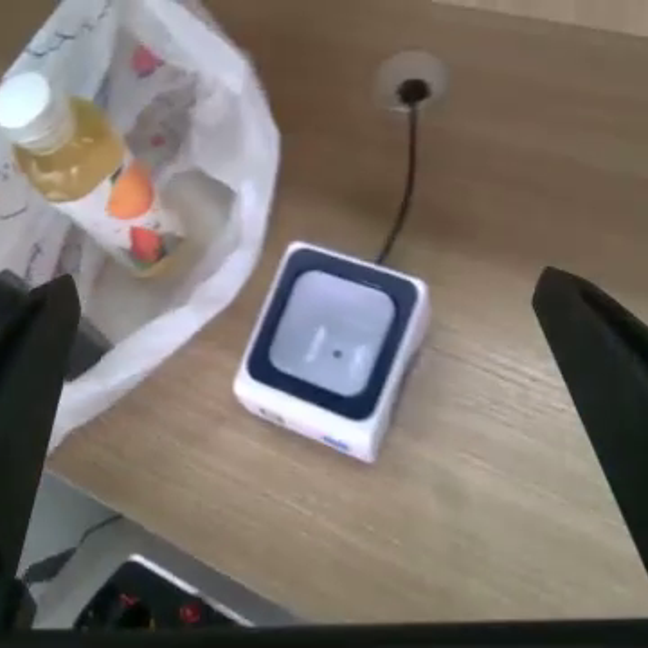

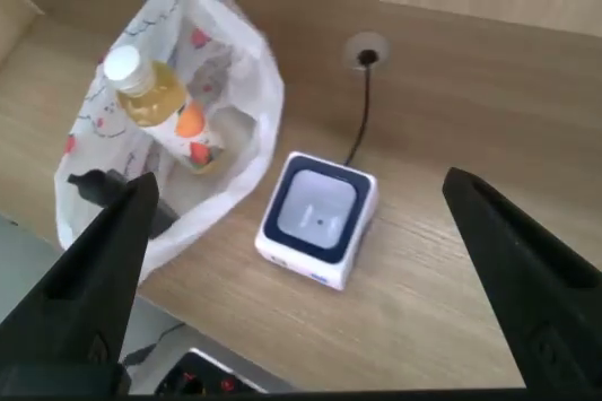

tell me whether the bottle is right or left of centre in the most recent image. Left.
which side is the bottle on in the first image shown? Left.
